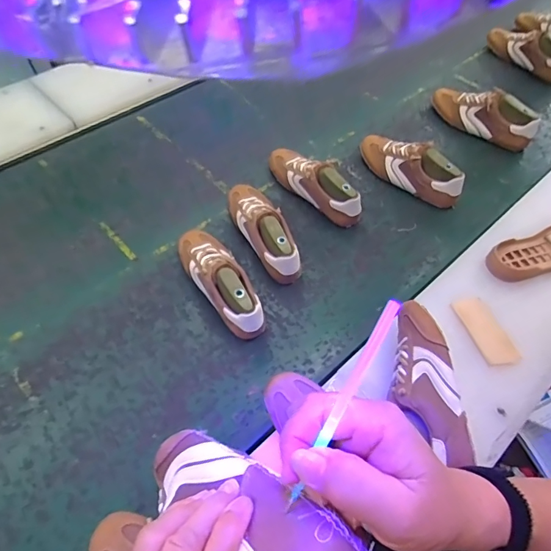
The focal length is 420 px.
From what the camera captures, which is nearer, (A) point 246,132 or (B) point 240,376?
(B) point 240,376

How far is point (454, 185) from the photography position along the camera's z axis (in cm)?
90.2

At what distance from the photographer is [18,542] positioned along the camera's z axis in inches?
21.89

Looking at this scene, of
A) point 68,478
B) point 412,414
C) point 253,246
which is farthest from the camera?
point 253,246

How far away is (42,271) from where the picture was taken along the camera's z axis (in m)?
0.809

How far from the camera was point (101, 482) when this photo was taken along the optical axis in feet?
1.938

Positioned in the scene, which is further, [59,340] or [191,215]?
[191,215]

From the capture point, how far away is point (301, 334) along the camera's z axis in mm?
740

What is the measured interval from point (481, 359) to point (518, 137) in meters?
0.696

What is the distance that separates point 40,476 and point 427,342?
588 mm

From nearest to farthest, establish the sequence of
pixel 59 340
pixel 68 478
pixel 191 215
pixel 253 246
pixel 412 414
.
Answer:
1. pixel 412 414
2. pixel 68 478
3. pixel 59 340
4. pixel 253 246
5. pixel 191 215

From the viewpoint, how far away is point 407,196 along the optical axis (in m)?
0.979

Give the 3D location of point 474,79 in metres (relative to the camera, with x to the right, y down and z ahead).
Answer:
(0.623, -0.611, 1.307)

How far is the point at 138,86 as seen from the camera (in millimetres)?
1115

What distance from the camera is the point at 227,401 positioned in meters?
0.668

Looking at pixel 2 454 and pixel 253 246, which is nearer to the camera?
pixel 2 454

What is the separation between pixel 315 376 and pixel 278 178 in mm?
494

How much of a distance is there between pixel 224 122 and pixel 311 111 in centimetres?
23.1

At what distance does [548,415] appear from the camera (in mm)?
838

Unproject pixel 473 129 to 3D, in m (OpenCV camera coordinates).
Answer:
(0.524, -0.385, 1.101)

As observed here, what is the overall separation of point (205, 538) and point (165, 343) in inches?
21.52

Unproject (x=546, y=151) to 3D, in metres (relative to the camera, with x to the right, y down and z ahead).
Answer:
(0.706, -0.322, 1.072)

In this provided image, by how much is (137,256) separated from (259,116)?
532 millimetres
